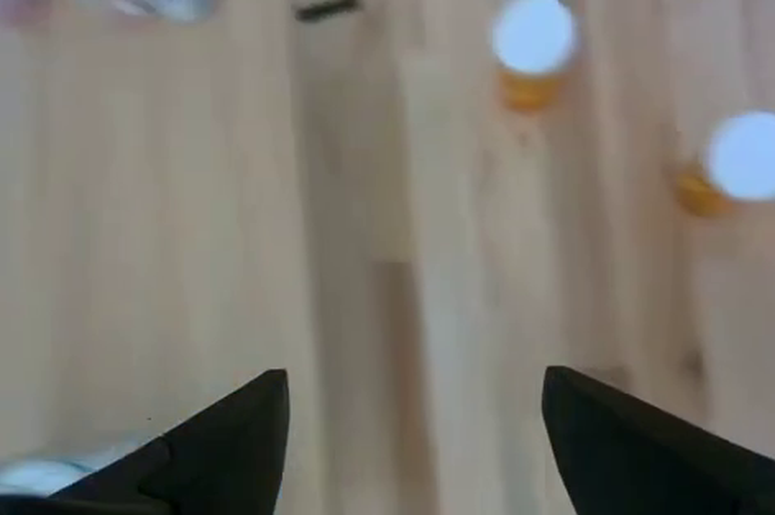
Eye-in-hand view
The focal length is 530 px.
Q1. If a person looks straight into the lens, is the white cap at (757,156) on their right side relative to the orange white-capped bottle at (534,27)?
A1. no

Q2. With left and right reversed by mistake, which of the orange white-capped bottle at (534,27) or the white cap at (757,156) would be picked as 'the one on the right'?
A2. the orange white-capped bottle

